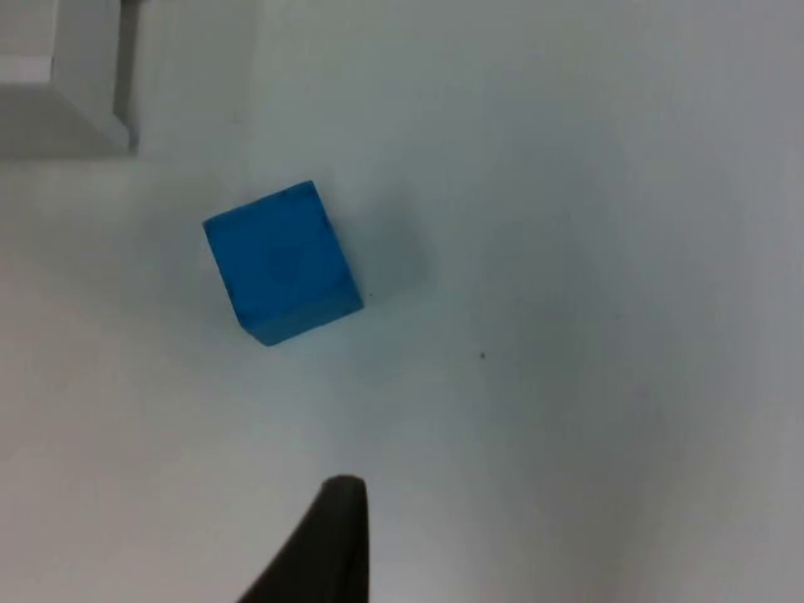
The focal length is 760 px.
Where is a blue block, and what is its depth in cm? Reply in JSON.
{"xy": [283, 261], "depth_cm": 31.2}
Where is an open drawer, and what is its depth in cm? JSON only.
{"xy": [89, 63], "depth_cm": 34.9}
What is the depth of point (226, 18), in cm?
39.8
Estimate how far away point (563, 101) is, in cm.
37.9
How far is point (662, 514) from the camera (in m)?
0.333
